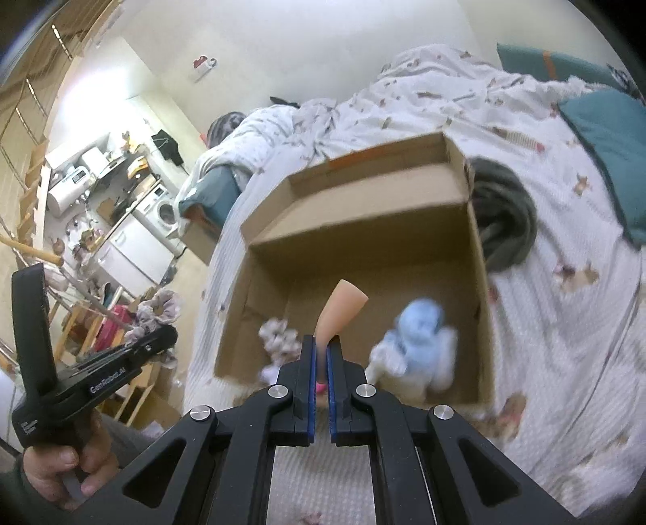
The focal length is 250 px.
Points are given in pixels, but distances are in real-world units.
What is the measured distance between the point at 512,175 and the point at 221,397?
21.89 inches

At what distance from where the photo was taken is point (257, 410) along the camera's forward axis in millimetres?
68

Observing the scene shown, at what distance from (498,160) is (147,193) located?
127.73 inches

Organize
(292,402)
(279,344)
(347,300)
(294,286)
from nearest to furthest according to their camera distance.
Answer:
(292,402), (347,300), (279,344), (294,286)

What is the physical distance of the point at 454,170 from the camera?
0.269 metres

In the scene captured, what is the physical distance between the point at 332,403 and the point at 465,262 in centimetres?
27.1

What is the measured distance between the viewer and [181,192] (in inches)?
31.96

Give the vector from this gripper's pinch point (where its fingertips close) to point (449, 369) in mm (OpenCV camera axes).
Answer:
(119, 47, 71)

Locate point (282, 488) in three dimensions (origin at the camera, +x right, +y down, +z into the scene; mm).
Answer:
(-42, 229, 200)

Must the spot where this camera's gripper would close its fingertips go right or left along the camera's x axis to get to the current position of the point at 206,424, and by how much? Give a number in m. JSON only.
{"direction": "left", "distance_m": 0.035}

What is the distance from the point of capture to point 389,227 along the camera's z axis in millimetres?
252

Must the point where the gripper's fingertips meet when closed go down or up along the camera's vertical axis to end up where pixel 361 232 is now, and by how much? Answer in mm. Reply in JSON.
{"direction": "up", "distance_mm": 90}

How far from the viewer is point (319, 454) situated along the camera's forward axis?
9.00 inches

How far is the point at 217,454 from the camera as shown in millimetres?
57

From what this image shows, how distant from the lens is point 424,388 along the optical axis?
0.198 metres

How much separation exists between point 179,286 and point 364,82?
226.4 centimetres

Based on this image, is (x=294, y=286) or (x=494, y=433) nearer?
(x=494, y=433)

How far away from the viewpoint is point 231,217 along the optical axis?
0.599 metres

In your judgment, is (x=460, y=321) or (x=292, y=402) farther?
(x=460, y=321)

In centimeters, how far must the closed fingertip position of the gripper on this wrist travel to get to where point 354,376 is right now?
4.1

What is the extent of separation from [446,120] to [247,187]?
0.615 metres

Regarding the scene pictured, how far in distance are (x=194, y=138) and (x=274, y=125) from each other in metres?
2.934

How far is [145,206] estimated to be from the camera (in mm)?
2273

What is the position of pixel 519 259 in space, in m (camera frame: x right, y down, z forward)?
(0.254, -0.026, 0.244)

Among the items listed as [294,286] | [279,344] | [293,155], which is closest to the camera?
[279,344]

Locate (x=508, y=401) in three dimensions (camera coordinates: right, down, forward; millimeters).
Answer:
(178, 115, 165)

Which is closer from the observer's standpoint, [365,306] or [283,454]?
[283,454]
